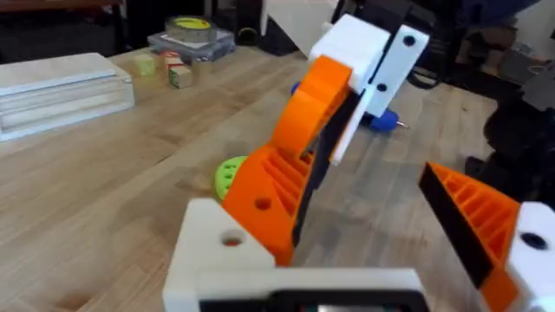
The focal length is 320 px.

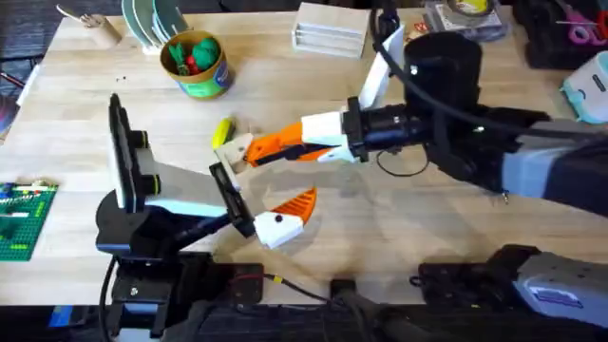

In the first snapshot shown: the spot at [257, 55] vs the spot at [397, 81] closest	the spot at [397, 81]
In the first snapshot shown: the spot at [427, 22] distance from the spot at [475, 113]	66.0 cm
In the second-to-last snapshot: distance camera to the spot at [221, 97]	59.0 cm
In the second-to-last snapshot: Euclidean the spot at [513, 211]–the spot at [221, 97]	51.9 cm
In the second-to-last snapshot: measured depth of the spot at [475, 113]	73.9 cm
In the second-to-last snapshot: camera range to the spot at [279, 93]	64.9 cm
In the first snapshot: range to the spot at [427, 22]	19.5 cm
